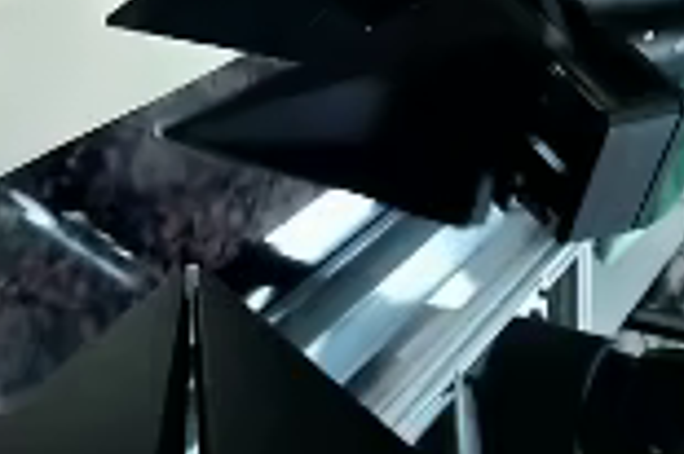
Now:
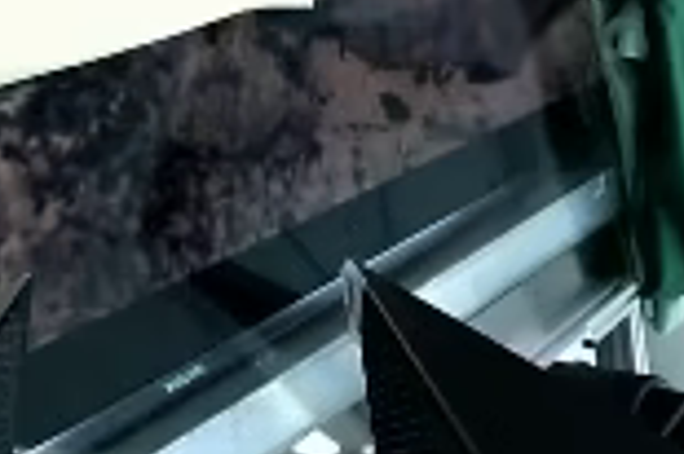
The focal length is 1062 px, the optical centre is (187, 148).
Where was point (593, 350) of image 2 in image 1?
[545, 298]
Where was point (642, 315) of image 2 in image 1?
[589, 254]
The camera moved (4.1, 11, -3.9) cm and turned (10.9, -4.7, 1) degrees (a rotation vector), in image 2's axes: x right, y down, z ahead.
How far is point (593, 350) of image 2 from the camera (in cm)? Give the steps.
In image 1: (545, 298)
Lens distortion: small
With the camera's turn undone = (545, 298) rotated by (-10.9, 4.7, -1) degrees = (670, 514)
Parallax in y = 514 - 350 = 164 px
Pixels from centre = 514 - 148 = 366 px
Depth = (focal length × move down - pixels from centre × move ahead) / parallax = (1062 × 11 - 366 × (-3.9)) / 164 = (11682 - (-1427.4)) / 164 = 13109.4 / 164 = 79.9 cm
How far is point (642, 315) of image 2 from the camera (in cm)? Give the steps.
In image 1: (589, 254)
Lens distortion: small
With the camera's turn undone = (589, 254) rotated by (-10.9, 4.7, -1) degrees = (714, 464)
Parallax in y = 464 - 315 = 149 px
Pixels from centre = 464 - 148 = 316 px
Depth = (focal length × move down - pixels from centre × move ahead) / parallax = (1062 × 11 - 316 × (-3.9)) / 149 = (11682 - (-1232.4)) / 149 = 12914.4 / 149 = 86.7 cm
